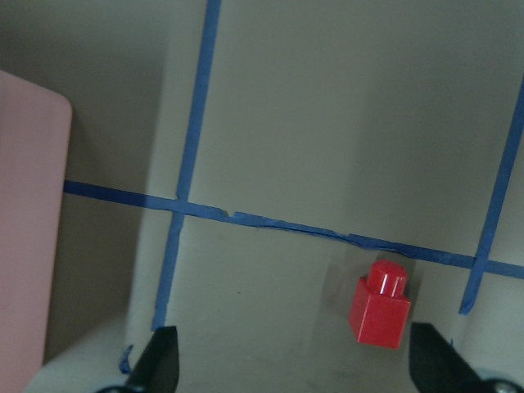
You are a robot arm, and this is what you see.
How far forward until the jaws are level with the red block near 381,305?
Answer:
10.5 centimeters
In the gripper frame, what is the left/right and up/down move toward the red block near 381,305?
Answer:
right by 7.0 centimeters and down by 3.1 centimeters
